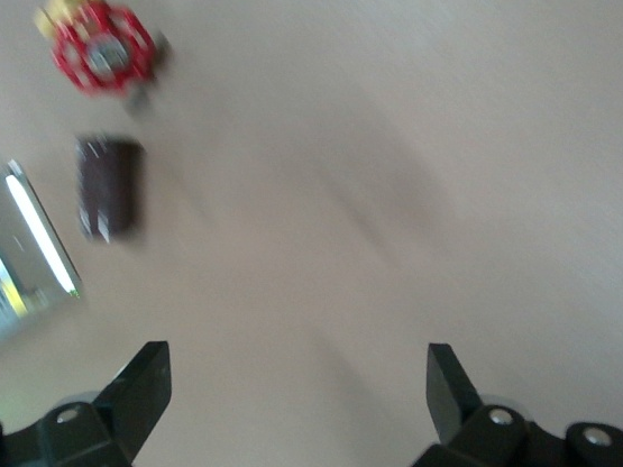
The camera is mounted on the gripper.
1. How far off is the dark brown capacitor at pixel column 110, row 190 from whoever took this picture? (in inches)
10.4 inches
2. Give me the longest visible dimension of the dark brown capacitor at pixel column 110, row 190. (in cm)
6.4 centimetres
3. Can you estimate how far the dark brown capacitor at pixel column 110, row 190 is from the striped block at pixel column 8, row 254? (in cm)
8.8 centimetres
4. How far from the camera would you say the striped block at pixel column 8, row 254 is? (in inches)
11.0 inches
